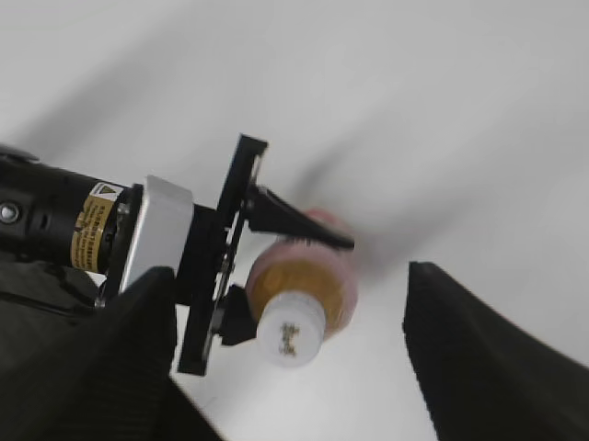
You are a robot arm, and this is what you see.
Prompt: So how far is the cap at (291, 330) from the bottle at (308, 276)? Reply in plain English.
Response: Straight line: 0.050m.

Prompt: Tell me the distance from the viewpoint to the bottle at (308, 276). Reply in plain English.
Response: Its depth is about 0.260m.

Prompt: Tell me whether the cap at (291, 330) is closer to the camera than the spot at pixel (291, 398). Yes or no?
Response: Yes

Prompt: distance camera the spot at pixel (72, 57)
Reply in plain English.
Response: Around 0.520m.

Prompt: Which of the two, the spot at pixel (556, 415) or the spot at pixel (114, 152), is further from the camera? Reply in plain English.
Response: The spot at pixel (114, 152), by depth.

